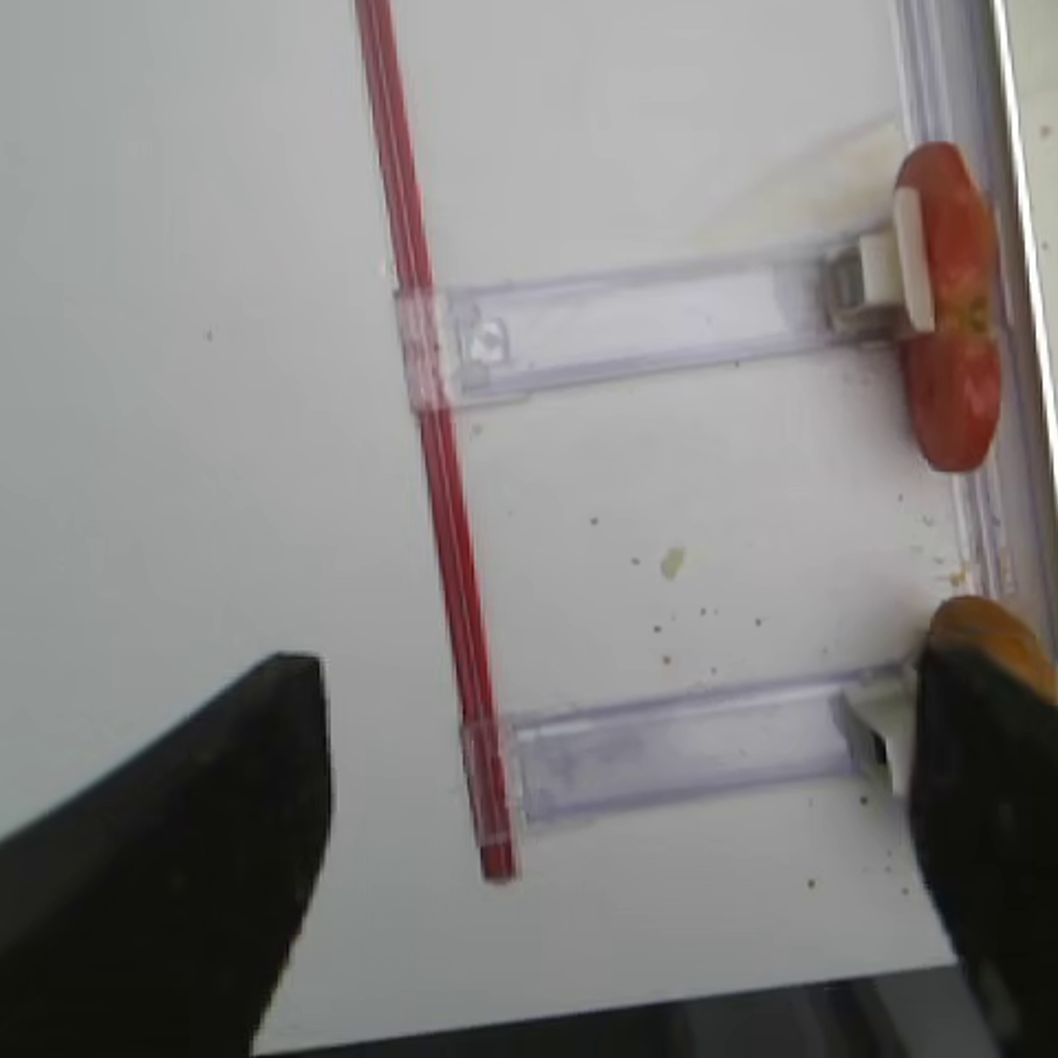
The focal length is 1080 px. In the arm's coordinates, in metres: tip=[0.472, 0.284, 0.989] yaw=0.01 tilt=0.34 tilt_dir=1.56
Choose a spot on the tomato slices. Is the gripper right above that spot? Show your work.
Tomato slices: at (948, 309)
Where the gripper would land: (606, 544)
Offset right in the picture: about 0.092 m
Offset up in the picture: about 0.068 m
Picture right, in the arm's axes = (cos(yaw), sin(yaw)) = (cos(0.01), sin(0.01)) = (1.000, 0.010)
Picture up, in the arm's axes = (-sin(yaw), cos(yaw)) = (-0.010, 1.000)
Move = offset right * picture right + offset up * picture up = 0.092 * (1.000, 0.010) + 0.068 * (-0.010, 1.000) = (0.091, 0.069) m
New position = tip + move = (0.472, 0.284) + (0.091, 0.069) = (0.563, 0.353) m
Distance to move = sqrt(0.091^2 + 0.069^2) = 0.114 m
Lined up (within 0.02 m)? 0.114 >= 0.02, so no
